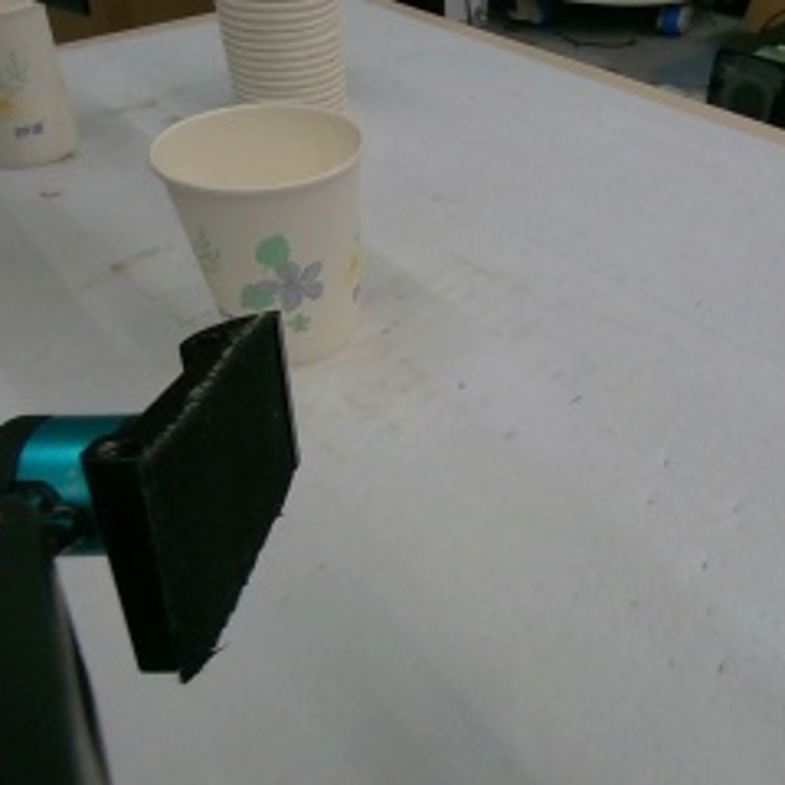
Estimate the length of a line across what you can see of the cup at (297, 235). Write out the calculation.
Actual size ≈ 5.7 cm
Edges: (188, 235), (358, 235)
Size in the image = 358 - 188 = 170 px
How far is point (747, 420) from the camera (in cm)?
26.6
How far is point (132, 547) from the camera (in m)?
0.071
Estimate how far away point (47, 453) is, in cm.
7.7
